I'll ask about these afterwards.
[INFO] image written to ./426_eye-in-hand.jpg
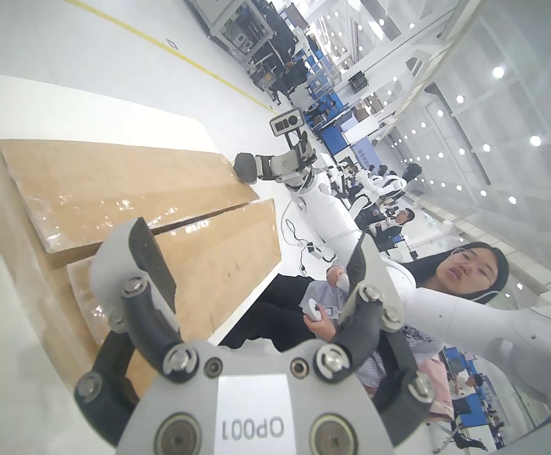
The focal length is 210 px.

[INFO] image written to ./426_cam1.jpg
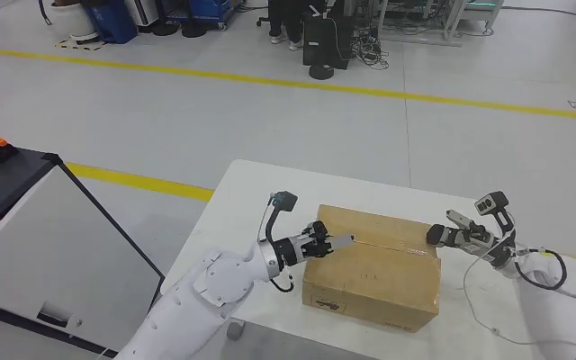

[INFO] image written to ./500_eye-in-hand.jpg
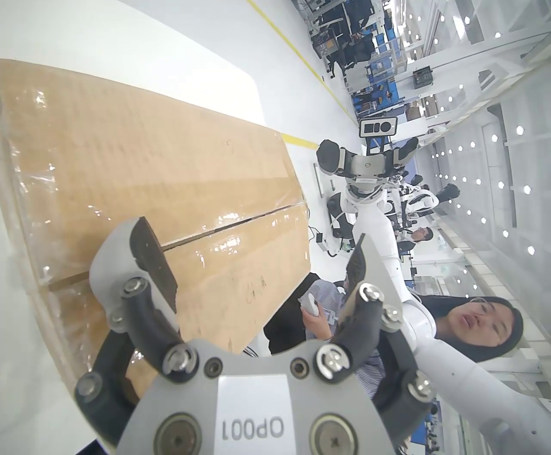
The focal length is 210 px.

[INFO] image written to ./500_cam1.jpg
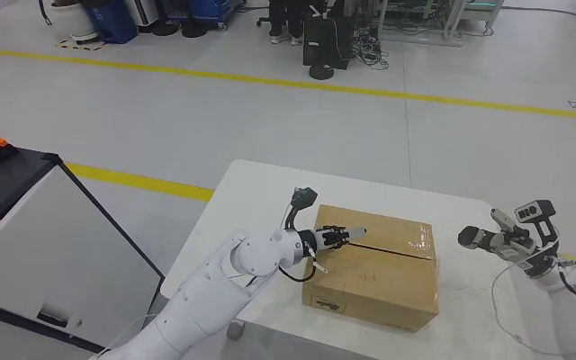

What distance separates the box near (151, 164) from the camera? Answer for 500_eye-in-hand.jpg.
The depth is 0.4 feet.

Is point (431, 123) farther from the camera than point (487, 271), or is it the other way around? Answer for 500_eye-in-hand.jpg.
point (431, 123)

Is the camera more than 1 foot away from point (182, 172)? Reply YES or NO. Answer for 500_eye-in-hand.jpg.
NO

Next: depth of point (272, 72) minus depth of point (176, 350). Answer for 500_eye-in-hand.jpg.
7.2 feet farther.

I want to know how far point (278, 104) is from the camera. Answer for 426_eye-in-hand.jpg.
Maybe 17.7 feet.

